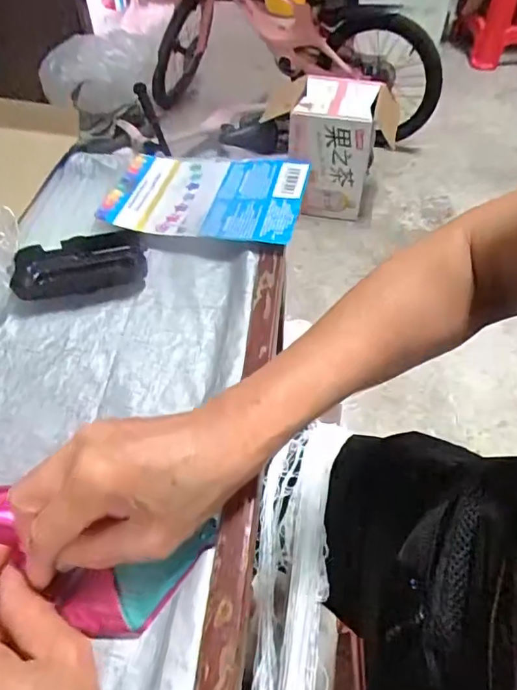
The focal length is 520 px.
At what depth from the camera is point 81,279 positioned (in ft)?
1.475

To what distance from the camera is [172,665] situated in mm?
266

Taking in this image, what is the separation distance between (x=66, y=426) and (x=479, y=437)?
1016 mm

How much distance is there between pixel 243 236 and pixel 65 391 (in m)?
0.194

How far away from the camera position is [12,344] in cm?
40.8

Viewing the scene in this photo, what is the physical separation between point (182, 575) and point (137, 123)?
5.378ft

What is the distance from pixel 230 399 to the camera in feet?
1.032

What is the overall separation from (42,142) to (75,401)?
0.326m

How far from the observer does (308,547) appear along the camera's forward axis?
1.534 ft

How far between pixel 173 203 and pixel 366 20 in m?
1.465

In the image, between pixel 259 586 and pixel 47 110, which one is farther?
pixel 47 110

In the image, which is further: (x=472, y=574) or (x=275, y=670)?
(x=275, y=670)

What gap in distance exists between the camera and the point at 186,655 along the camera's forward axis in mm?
267

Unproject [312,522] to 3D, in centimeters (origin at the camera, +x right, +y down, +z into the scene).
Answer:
(5.0, 16.3, 47.4)

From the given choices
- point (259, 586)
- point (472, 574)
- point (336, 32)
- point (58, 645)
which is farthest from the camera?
point (336, 32)

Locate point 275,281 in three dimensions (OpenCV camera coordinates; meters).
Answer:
(0.014, -0.052, 0.422)

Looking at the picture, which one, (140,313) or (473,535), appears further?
(140,313)

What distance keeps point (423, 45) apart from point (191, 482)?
1.447 metres

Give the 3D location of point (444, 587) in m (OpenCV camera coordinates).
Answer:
(0.117, 0.152, 0.325)

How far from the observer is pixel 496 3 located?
2.113 meters

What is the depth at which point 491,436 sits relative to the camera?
45.39 inches

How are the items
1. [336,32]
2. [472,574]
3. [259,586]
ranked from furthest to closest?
[336,32], [259,586], [472,574]

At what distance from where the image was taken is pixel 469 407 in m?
1.257
